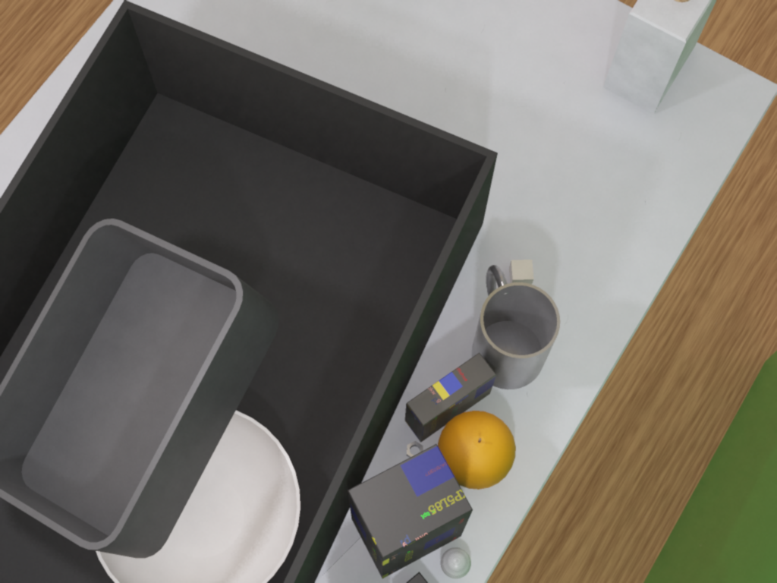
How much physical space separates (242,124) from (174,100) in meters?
0.086

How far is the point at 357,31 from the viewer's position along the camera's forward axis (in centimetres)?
135.3

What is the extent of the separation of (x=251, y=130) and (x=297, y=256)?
156 millimetres

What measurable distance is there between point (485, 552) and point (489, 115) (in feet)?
1.575

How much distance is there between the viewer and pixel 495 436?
1.122m

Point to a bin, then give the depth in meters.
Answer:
(127, 389), 1.125 meters

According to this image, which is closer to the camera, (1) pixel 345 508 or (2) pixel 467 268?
(1) pixel 345 508

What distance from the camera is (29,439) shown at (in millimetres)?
1129

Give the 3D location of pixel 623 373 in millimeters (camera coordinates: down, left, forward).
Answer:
(136, -390, 1964)

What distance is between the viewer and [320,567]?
113.3 cm

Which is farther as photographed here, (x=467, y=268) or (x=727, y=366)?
(x=727, y=366)

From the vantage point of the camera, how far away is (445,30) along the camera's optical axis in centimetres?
135.4

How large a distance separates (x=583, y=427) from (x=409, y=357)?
2.911 feet

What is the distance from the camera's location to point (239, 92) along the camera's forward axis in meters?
1.226

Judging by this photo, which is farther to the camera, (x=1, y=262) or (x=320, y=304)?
(x=320, y=304)

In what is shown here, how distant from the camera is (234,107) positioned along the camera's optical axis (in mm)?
1263

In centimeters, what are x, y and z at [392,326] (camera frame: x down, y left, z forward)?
(3.7, -0.4, 122.9)

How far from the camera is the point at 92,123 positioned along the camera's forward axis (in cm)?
119.4

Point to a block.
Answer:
(521,271)
